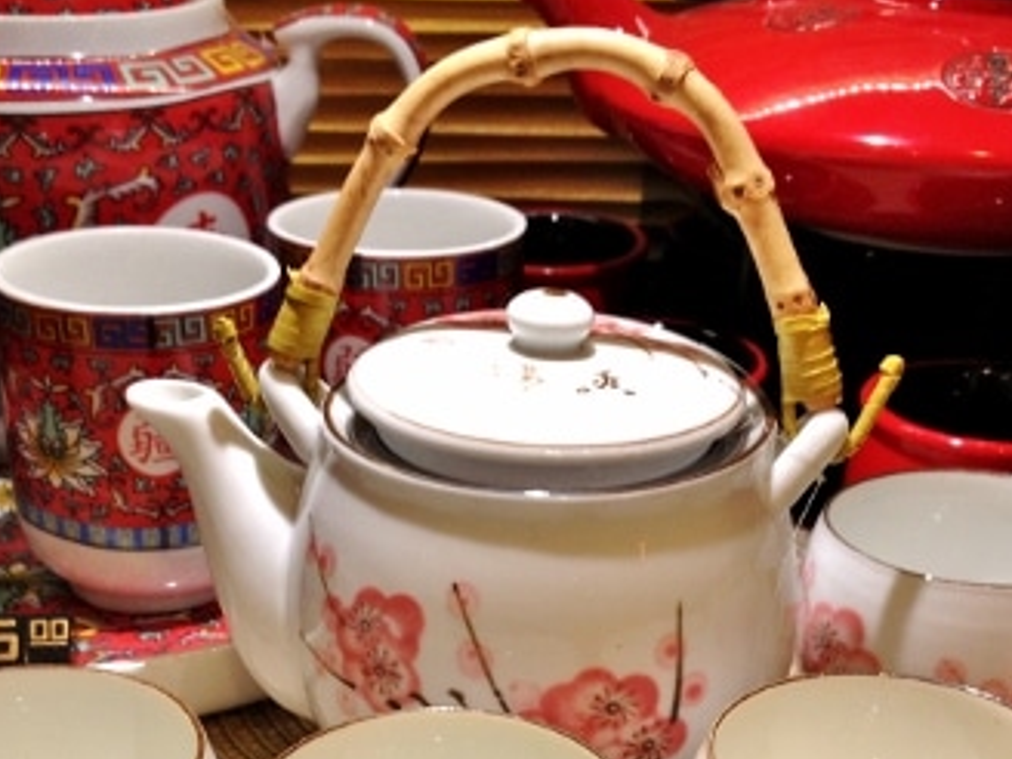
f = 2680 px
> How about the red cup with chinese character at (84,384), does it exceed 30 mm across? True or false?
true
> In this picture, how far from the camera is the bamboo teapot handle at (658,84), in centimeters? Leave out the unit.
54.0
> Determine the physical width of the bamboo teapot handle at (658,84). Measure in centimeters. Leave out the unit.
11.6
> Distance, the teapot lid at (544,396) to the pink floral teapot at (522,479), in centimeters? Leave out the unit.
2.1
